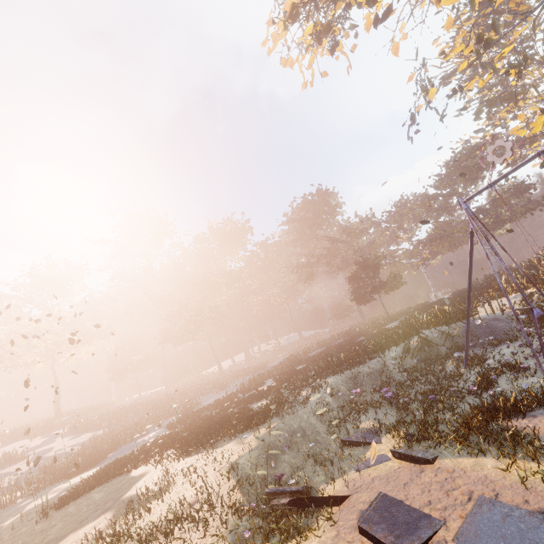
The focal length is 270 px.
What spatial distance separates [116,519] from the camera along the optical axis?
30.5 ft

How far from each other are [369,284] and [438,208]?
74.1 feet

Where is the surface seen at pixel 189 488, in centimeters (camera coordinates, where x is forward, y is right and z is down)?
(886, -267, 705)

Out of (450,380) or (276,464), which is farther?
(450,380)

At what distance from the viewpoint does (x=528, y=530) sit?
4047mm

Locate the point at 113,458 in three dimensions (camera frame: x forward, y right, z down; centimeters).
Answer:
(2017, -1176, 1384)

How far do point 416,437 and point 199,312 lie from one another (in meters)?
45.9

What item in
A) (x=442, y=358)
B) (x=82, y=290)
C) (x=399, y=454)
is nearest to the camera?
(x=399, y=454)

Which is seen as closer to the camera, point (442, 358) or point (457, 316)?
point (442, 358)

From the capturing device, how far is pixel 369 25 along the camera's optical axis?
17.5 metres

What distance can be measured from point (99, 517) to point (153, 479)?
2072 millimetres

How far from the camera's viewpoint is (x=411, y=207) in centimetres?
4956

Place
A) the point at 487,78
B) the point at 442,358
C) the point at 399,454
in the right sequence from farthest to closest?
the point at 487,78 → the point at 442,358 → the point at 399,454

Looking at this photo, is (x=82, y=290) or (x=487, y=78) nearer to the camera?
(x=487, y=78)

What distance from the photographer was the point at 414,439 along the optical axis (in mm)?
7246

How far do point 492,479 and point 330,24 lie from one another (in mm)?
22787

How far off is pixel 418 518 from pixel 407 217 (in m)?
53.4

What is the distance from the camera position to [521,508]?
14.4ft

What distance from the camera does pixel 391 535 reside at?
495 centimetres

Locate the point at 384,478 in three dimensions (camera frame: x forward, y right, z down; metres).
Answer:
(6.76, 2.80, 5.12)

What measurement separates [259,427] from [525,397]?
9.29 m

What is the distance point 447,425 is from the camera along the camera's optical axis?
7910mm

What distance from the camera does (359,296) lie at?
112 feet
